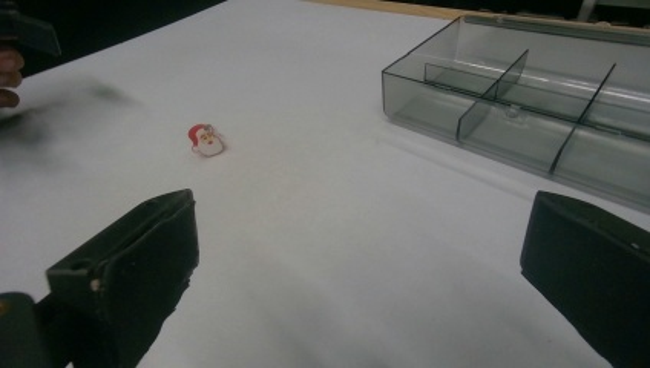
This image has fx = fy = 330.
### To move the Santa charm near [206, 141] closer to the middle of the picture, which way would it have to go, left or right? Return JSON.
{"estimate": "right"}

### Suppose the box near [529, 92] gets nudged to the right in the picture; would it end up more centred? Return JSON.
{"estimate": "no"}

